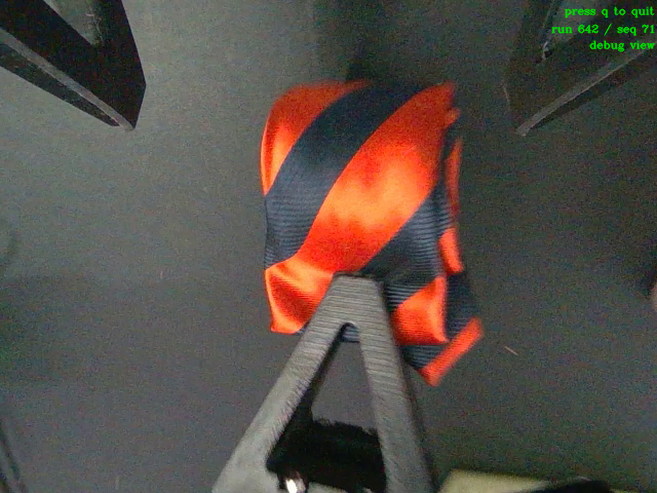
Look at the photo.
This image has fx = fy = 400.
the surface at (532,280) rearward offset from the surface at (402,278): 110 mm.
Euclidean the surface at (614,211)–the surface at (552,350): 103 mm.
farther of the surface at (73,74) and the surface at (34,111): The surface at (34,111).
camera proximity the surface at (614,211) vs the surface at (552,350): The surface at (614,211).
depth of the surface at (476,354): 263 mm.
